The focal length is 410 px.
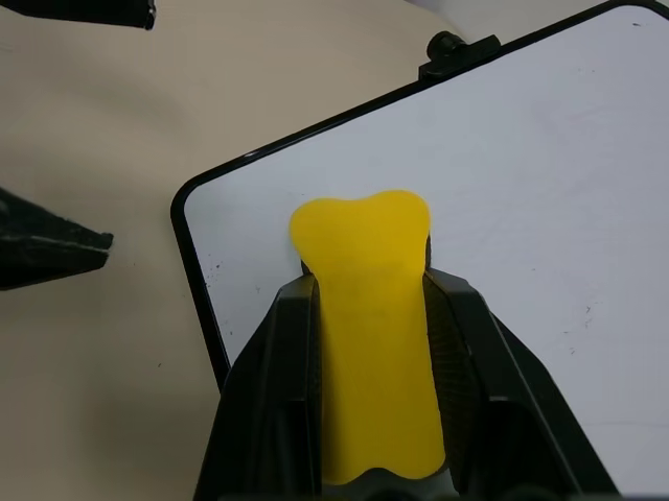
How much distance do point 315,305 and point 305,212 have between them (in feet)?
0.094

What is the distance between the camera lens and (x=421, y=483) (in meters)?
0.086

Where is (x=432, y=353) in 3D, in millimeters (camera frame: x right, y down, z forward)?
(22, 22, 88)

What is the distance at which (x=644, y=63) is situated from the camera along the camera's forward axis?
13.8 centimetres

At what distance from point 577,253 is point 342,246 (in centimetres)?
6.7

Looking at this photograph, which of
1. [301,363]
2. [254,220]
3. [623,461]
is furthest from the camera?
[254,220]

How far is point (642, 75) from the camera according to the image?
136 millimetres

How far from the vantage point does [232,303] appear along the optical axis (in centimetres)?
11.6

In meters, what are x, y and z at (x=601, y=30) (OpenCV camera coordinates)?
(0.097, -0.078, 0.145)

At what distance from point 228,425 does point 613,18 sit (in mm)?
181

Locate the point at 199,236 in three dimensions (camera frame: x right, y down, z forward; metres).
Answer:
(-0.040, -0.004, 0.128)

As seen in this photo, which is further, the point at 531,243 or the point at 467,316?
the point at 531,243

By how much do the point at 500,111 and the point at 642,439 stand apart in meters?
0.102

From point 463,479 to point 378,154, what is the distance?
9.8 cm

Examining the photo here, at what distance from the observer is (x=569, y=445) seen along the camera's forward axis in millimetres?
57

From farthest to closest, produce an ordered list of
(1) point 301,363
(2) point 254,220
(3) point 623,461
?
(2) point 254,220 > (3) point 623,461 > (1) point 301,363

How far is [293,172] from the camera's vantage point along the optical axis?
13.7cm

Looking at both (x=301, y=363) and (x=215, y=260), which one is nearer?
(x=301, y=363)

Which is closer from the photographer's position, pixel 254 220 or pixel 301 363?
pixel 301 363

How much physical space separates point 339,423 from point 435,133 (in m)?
0.098

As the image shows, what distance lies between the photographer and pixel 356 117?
14.6cm

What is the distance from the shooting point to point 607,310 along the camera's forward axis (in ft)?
0.348

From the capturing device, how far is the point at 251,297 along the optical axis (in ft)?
0.385
